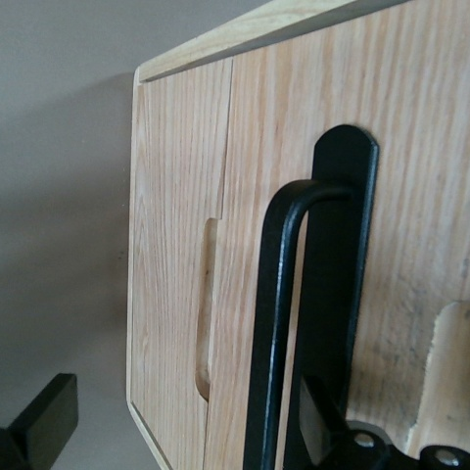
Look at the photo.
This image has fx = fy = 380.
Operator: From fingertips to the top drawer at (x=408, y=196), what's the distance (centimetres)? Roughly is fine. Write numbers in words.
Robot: eleven centimetres
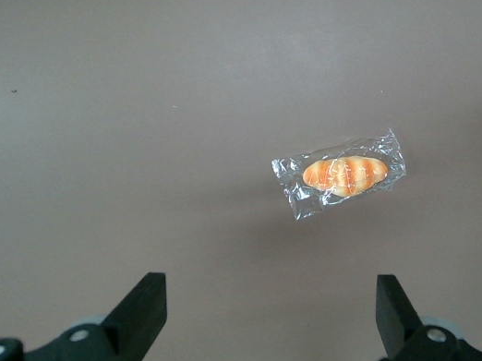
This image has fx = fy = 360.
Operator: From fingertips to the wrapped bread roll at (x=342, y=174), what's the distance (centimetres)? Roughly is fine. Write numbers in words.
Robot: forty-two centimetres
